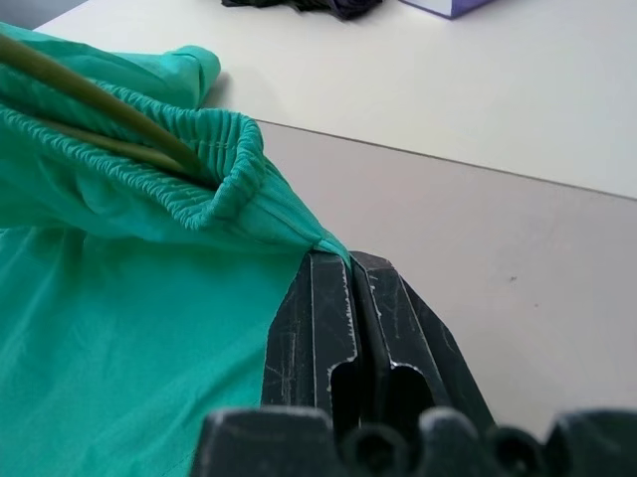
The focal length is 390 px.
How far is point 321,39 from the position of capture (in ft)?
1.316

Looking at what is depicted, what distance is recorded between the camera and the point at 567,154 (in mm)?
235

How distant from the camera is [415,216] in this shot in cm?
22.3

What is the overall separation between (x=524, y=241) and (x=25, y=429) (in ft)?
0.793

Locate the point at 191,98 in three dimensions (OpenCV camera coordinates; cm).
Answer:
(-9.3, -10.6, 30.0)

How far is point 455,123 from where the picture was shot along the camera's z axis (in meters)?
0.273

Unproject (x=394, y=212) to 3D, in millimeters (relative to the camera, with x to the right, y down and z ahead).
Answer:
(46, -15, 227)

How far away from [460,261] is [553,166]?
0.092 meters

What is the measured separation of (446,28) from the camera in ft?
1.221

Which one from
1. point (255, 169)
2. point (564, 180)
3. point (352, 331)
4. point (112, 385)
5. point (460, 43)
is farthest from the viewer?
point (460, 43)

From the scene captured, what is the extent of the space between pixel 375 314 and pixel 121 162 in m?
0.065

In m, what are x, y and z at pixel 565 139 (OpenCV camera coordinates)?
(0.157, -0.061, 0.244)

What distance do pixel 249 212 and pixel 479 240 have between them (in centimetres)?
15.6

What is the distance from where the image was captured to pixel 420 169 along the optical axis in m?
0.248

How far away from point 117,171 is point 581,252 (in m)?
0.202

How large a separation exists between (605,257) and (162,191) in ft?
0.653

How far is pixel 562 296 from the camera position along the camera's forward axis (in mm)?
177

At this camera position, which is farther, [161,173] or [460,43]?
[460,43]

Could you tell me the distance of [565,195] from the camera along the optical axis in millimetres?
215

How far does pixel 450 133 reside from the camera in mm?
266

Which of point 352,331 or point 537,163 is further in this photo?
point 537,163

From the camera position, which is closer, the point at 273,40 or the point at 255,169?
the point at 255,169

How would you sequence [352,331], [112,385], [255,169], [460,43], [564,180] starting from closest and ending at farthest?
1. [352,331]
2. [255,169]
3. [112,385]
4. [564,180]
5. [460,43]
